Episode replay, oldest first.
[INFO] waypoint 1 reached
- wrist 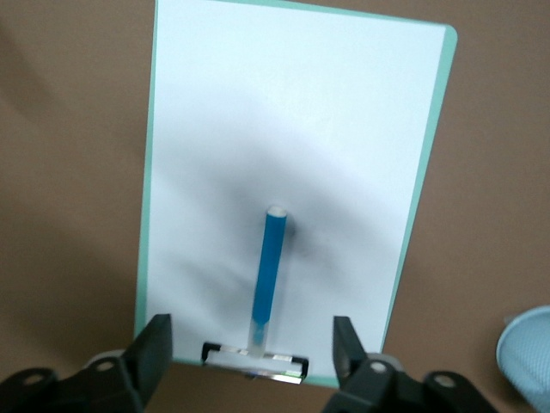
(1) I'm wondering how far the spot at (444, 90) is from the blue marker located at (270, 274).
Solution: 0.194 metres
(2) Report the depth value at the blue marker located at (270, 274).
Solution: 0.269 metres
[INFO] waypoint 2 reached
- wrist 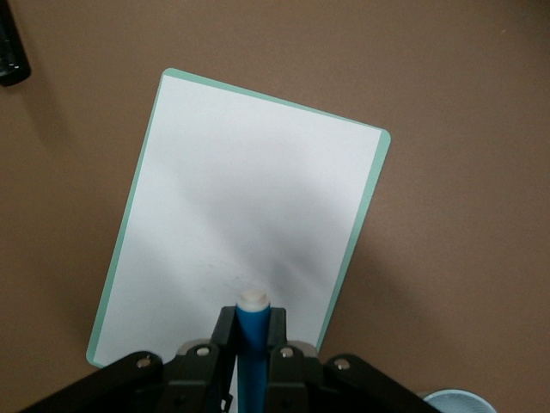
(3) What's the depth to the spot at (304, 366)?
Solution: 0.112 metres
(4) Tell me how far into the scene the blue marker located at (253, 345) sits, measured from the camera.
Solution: 0.146 metres
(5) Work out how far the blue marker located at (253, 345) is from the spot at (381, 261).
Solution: 0.187 metres
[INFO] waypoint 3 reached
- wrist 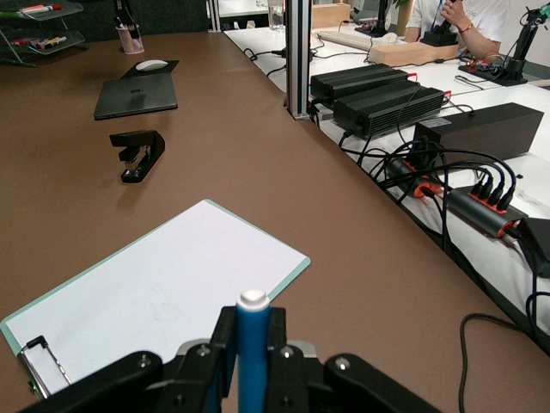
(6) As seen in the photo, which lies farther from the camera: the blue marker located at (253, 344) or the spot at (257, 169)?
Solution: the spot at (257, 169)
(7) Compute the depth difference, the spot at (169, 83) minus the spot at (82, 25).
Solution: -0.549 metres
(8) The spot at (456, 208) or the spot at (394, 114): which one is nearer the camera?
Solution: the spot at (456, 208)
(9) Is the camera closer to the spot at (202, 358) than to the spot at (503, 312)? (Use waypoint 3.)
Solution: yes
